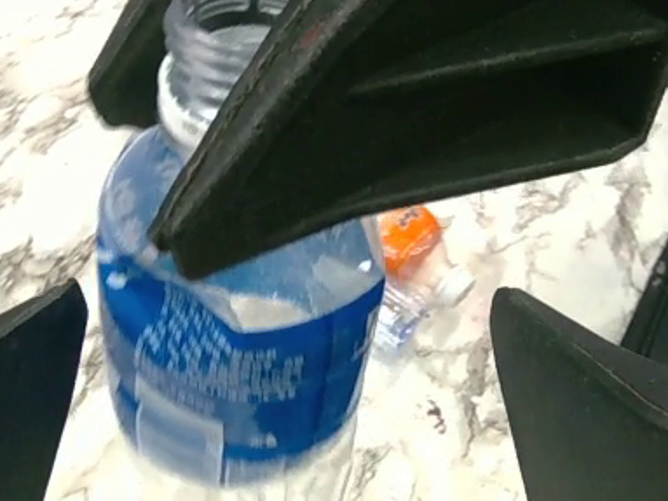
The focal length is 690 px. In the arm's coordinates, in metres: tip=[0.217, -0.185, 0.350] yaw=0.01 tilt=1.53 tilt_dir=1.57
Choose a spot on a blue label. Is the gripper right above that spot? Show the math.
Blue label: pixel (220, 404)
Going straight down, the gripper lands at: (287, 302)
Gap right in the picture ≈ -0.012 m
Gap up in the picture ≈ -0.021 m
Picture right, in the arm's axes = (cos(yaw), sin(yaw)) = (cos(0.01), sin(0.01)) = (1.000, 0.010)
Picture up, in the arm's axes = (-sin(yaw), cos(yaw)) = (-0.010, 1.000)
Move = gap right × picture right + gap up × picture up = -0.012 × (1.000, 0.010) + (-0.021) × (-0.010, 1.000) = (-0.012, -0.021) m
New position = tip + move = (0.217, -0.185) + (-0.012, -0.021) = (0.205, -0.206) m
Length of the move = √((-0.012)² + (-0.021)²) = 0.024 m
Lined up (within 0.02 m)? 0.024 ≥ 0.02, so no
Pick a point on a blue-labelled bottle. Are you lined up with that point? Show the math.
Blue-labelled bottle: pixel (236, 365)
Going straight down, the gripper lands at: (287, 302)
Gap right in the picture ≈ -0.009 m
Gap up in the picture ≈ -0.019 m
Picture right, in the arm's axes = (cos(yaw), sin(yaw)) = (cos(0.01), sin(0.01)) = (1.000, 0.010)
Picture up, in the arm's axes = (-sin(yaw), cos(yaw)) = (-0.010, 1.000)
Move = gap right × picture right + gap up × picture up = -0.009 × (1.000, 0.010) + (-0.019) × (-0.010, 1.000) = (-0.009, -0.019) m
New position = tip + move = (0.217, -0.185) + (-0.009, -0.019) = (0.208, -0.204) m
Length of the move = √((-0.009)² + (-0.019)²) = 0.021 m
Lined up (within 0.02 m)? 0.021 ≥ 0.02, so no
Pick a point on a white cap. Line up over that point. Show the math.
White cap: pixel (457, 281)
Going straight down, the gripper lands at: (287, 302)
Gap right in the picture ≈ 0.141 m
Gap up in the picture ≈ 0.190 m
Picture right, in the arm's axes = (cos(yaw), sin(yaw)) = (cos(0.01), sin(0.01)) = (1.000, 0.010)
Picture up, in the arm's axes = (-sin(yaw), cos(yaw)) = (-0.010, 1.000)
Move = gap right × picture right + gap up × picture up = 0.141 × (1.000, 0.010) + 0.190 × (-0.010, 1.000) = (0.139, 0.191) m
New position = tip + move = (0.217, -0.185) + (0.139, 0.191) = (0.356, 0.006) m
Length of the move = √(0.139² + 0.191²) = 0.236 m
Lined up already (within 0.02 m)? 0.236 ≥ 0.02, so no
